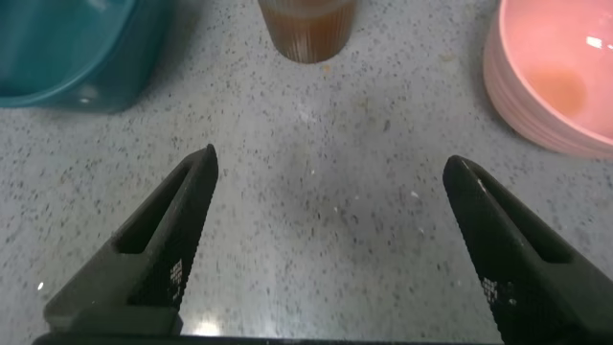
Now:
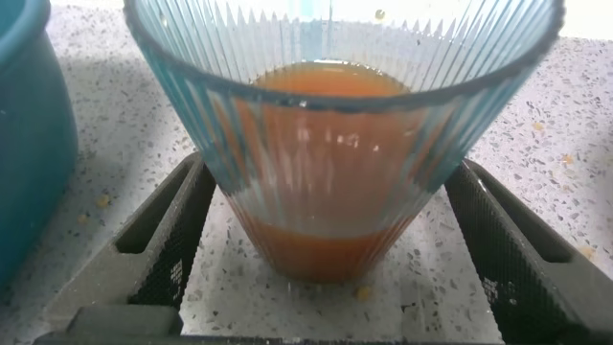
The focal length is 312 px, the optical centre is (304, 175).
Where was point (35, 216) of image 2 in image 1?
[167, 20]
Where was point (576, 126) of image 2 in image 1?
out of view
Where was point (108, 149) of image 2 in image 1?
out of view
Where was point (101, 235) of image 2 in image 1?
[195, 36]
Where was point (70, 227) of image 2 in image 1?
[179, 32]
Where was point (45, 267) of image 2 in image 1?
[172, 50]
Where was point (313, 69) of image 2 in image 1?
out of view
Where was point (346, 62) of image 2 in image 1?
out of view
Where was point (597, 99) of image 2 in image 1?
out of view
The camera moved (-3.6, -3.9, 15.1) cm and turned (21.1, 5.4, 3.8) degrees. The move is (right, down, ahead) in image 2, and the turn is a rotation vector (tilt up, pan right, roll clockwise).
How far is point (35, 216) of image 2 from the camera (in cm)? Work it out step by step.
Same point in image 1: (167, 20)
Lens distortion: small
With the camera's turn undone = (167, 20) rotated by (-21.1, -5.4, -3.8) degrees = (140, 152)
Parallax in x = 140 - 35 = 105 px
Pixels from centre = 140 - 304 = -164 px
Depth = (focal length * move right - pixels from centre * move ahead) / parallax = (312 * (-3.6) - (-164) * 15.1) / 105 = (-1123.2 - (-2476.4)) / 105 = 1353.2 / 105 = 12.9 cm
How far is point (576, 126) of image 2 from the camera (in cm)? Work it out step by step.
Same point in image 1: out of view, so can't triangulate
Depth ~ 18.1 cm
